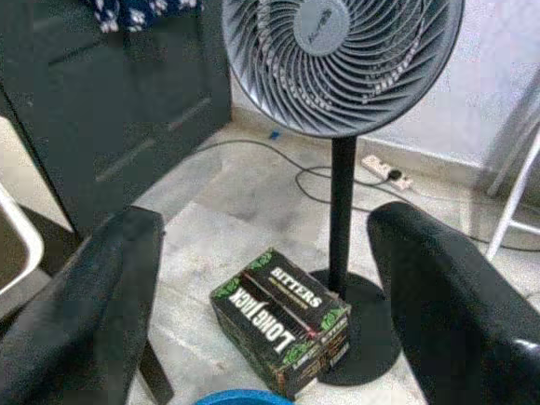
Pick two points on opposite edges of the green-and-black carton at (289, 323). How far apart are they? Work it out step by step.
Real size ≈ 26.0 cm
Opposite edges: (245, 268), (328, 371)
Apparent size = √((328 − 245)² + (371 − 268)²) = 132 px
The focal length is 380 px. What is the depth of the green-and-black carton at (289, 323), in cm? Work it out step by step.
Distance = focal length × real size ÷ apparent size = 380 × 26.0 ÷ 132 = 74.8 cm
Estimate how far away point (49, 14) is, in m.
0.819
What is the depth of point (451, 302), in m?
0.065
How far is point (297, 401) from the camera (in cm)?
72.6
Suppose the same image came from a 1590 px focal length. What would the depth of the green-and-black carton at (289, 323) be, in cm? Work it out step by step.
Distance = focal length × real size ÷ apparent size = 1590 × 26.0 ÷ 132 = 313.2 cm
